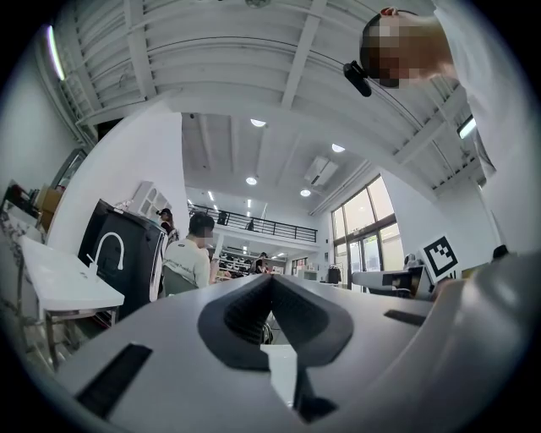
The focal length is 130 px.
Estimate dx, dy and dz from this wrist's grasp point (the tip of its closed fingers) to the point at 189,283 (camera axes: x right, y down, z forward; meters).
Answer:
(-0.555, 0.417, 0.606)

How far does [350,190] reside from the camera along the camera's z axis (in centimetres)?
524.9

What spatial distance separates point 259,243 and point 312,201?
12.227 ft

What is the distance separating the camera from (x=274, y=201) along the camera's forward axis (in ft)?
21.97

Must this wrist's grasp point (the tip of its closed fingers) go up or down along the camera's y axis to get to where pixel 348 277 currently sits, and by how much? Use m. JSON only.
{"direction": "down", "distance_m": 2.536}

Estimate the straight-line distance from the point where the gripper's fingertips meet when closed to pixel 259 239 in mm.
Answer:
6175

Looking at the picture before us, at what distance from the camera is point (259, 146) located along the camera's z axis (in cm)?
481.5

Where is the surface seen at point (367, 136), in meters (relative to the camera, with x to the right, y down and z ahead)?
(1.270, -1.025, 1.289)

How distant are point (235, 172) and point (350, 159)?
5307 millimetres

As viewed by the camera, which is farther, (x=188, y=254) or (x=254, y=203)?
(x=254, y=203)

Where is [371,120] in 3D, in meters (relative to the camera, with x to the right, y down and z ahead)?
(1.288, -1.202, 1.154)

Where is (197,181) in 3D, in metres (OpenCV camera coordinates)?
(-3.795, -1.705, 5.974)

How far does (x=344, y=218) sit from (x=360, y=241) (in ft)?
4.64

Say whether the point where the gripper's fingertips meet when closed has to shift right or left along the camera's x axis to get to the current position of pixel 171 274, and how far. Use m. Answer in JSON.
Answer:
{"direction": "left", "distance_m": 0.686}

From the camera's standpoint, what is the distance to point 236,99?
1.06 meters

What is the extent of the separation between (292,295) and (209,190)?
6.92 metres

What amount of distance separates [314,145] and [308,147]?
27.7 centimetres

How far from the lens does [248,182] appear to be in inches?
243.59

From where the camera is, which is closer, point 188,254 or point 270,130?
point 188,254

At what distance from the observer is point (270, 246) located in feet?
20.83

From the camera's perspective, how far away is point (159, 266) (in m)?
1.03

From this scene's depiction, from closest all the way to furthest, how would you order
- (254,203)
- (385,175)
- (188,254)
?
(188,254) → (385,175) → (254,203)

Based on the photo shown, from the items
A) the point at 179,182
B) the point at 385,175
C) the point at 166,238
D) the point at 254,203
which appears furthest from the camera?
the point at 254,203

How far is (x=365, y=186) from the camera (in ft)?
15.14

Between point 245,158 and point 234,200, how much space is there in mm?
2222

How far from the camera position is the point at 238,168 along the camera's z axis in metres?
5.88

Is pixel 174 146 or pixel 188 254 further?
pixel 174 146
